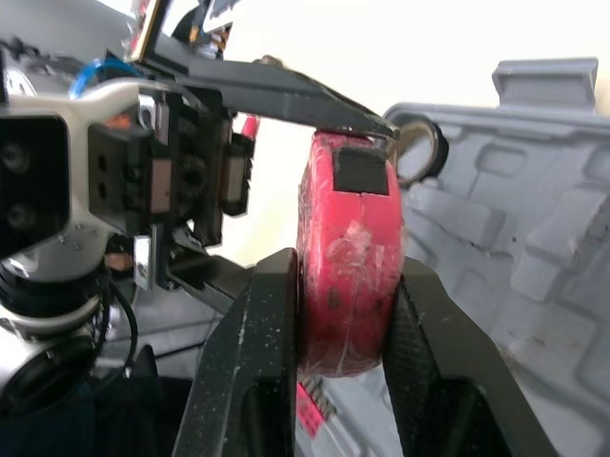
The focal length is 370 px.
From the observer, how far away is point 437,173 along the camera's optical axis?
0.20 meters

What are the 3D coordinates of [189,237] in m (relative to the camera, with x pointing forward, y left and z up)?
(0.149, 0.046, -0.002)

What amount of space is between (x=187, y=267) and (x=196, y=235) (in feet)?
0.04

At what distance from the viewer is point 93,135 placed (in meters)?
0.12

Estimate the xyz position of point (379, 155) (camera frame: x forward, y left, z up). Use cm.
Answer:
(8.4, -1.7, 1.7)

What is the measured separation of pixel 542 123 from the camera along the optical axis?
15.5 cm

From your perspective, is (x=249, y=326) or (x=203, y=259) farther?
(x=203, y=259)

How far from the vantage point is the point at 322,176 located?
3.12 inches

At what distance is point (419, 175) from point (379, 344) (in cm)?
15.1

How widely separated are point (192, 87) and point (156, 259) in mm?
61

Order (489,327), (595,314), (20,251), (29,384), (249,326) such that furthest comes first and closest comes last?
1. (29,384)
2. (489,327)
3. (595,314)
4. (20,251)
5. (249,326)

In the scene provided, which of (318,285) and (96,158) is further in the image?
(96,158)

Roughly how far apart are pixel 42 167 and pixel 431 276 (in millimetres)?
110

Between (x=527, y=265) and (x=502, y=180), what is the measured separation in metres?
0.04

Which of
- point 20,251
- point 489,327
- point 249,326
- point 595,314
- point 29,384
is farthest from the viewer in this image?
point 29,384

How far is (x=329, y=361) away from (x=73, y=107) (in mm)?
111

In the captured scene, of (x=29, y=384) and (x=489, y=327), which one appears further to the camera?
(x=29, y=384)

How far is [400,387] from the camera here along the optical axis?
6.8 cm

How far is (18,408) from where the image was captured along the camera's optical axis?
26.9 cm

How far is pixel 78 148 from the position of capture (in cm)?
12.1

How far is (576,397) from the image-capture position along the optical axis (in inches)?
5.29

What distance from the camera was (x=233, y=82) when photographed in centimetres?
11.5

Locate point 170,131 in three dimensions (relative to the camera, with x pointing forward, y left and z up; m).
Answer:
(0.118, 0.043, 0.032)
